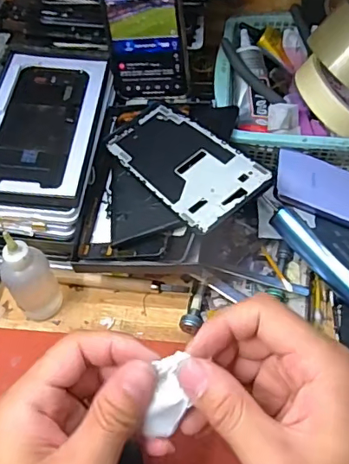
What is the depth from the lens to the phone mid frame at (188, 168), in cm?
41.4
